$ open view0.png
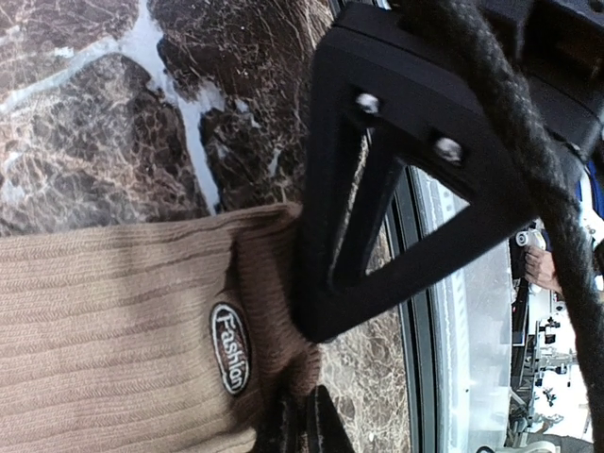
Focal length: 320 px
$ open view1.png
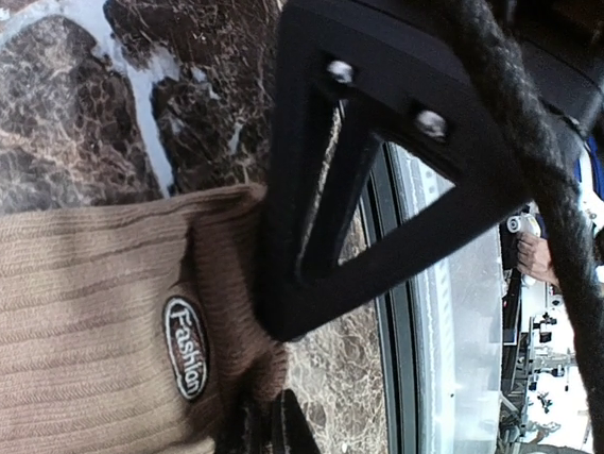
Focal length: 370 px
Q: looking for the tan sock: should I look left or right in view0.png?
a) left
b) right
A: a)
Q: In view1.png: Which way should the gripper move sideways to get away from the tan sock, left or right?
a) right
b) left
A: a)
